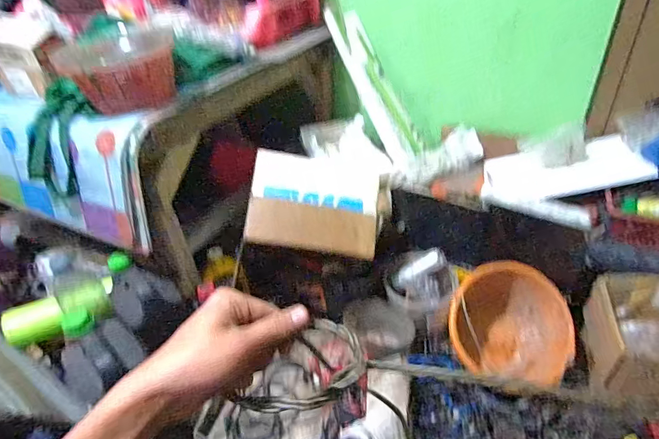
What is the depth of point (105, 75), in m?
0.706
